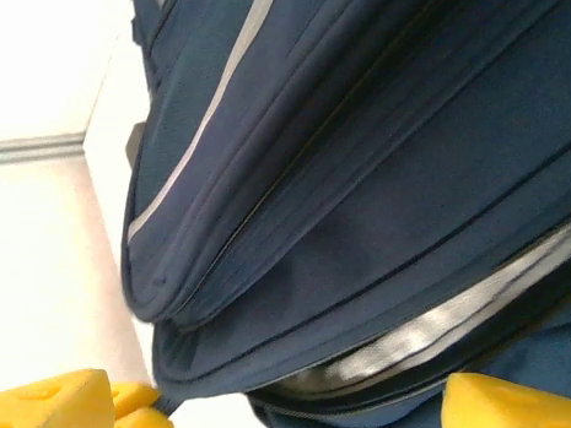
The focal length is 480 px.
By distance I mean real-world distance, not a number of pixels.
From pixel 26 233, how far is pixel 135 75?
38.9cm

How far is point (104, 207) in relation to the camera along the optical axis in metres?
0.79

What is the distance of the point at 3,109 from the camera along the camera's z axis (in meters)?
0.70

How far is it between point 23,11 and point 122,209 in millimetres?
296

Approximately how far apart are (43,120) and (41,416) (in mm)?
811

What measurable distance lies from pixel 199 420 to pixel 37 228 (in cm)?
42.7

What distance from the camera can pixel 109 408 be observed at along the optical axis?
0.09 meters

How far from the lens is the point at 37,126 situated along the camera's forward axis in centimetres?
78.9

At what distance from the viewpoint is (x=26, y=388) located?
0.263ft

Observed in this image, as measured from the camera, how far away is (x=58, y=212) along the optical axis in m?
0.82

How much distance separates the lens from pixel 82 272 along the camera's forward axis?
810 mm

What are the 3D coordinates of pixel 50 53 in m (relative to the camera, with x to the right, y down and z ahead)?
(-0.307, -0.210, 0.613)

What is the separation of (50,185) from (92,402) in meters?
0.84

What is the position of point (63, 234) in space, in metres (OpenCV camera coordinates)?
(-0.382, 0.036, 0.816)

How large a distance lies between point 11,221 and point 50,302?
0.494 ft

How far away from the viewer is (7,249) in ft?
2.52

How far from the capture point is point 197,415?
628 millimetres

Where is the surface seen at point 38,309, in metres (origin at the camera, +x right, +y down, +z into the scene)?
(-0.396, 0.153, 0.761)
